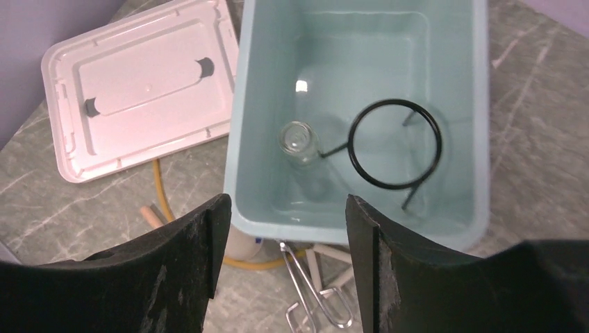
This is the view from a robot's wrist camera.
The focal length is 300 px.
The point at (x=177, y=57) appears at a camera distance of 43.8 centimetres.
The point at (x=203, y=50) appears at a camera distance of 43.5 centimetres.
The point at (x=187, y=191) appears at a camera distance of 41.2 centimetres.
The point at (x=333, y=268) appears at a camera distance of 37.7 centimetres.
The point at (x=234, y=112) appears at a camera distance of 26.5 centimetres.
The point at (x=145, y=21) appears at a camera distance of 44.8 centimetres.
